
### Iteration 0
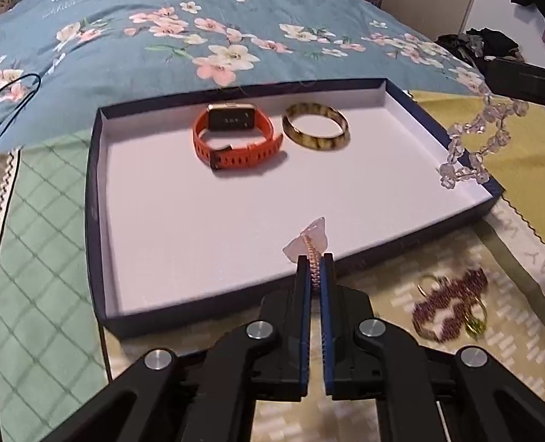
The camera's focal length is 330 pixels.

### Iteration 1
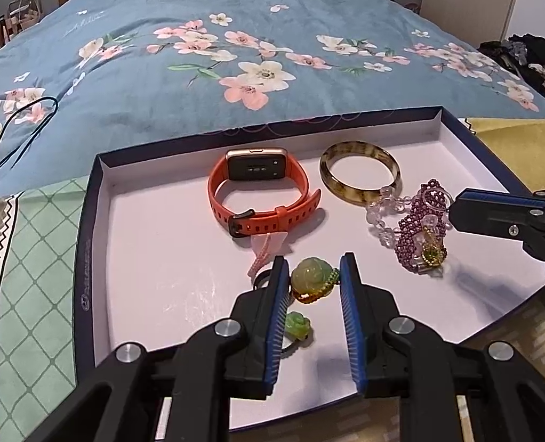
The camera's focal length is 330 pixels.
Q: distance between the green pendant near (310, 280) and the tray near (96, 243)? About 13.8 centimeters.
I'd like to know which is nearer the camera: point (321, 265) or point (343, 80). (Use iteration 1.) It's point (321, 265).
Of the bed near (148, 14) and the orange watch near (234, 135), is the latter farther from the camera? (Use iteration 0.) No.
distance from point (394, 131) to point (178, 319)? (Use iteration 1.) About 22.6 centimeters, straight-line.
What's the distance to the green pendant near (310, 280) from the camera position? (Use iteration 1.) Somewhere near 12.2 centimeters.
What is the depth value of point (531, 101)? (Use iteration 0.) Around 11.4 centimeters.
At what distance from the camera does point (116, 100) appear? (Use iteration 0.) Close to 40.0 centimeters.
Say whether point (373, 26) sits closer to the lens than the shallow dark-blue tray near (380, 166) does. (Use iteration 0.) No.
